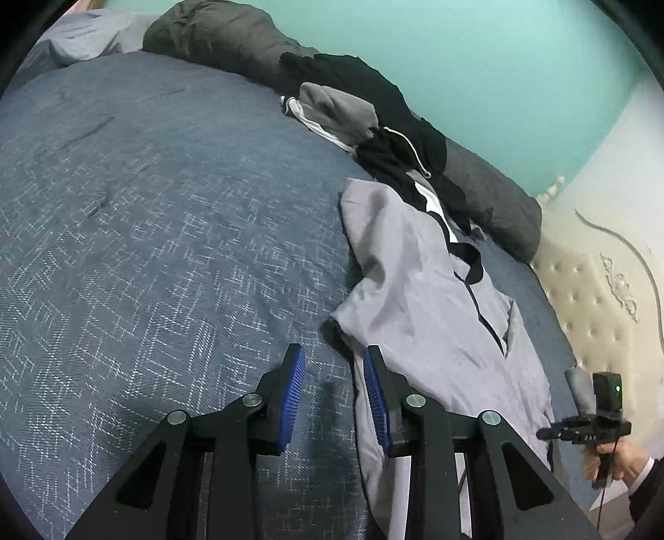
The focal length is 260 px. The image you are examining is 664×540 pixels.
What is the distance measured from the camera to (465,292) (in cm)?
34.8

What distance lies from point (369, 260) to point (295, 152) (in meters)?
0.250

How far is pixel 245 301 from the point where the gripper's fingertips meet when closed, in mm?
68

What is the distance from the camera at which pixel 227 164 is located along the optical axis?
9.92 inches

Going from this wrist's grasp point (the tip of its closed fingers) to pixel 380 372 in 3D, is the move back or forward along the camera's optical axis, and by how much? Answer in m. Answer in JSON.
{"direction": "back", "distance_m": 0.034}

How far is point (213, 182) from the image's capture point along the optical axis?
8.61 inches

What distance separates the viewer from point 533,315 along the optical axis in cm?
64.7

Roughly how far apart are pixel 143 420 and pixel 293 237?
191mm

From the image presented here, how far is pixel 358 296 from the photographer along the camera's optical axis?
0.196 m

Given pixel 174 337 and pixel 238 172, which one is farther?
pixel 238 172

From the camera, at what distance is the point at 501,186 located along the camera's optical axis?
0.852m

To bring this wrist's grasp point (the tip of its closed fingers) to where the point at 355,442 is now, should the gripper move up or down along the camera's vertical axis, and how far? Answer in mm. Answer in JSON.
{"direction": "down", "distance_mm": 70}

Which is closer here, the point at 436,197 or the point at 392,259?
the point at 392,259

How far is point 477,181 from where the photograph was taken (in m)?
0.807

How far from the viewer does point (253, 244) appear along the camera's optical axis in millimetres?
198

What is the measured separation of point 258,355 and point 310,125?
52.3 cm

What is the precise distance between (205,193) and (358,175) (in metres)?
0.319

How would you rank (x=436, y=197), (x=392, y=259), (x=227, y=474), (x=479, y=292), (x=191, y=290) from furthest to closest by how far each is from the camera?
(x=436, y=197), (x=479, y=292), (x=392, y=259), (x=191, y=290), (x=227, y=474)

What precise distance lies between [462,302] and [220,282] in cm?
29.8

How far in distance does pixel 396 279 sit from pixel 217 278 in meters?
0.148

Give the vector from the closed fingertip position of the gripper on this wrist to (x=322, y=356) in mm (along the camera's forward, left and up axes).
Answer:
(39, 6, -16)

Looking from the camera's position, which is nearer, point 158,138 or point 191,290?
point 191,290

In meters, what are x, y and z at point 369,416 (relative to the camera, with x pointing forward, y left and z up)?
(0.153, -0.025, -0.091)

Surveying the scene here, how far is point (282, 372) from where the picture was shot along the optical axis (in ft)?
0.314

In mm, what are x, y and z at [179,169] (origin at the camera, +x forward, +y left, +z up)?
(204, 152, 111)

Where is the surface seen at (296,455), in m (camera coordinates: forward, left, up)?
(0.118, 0.019, -0.097)

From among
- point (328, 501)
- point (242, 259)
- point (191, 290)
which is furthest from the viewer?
point (242, 259)
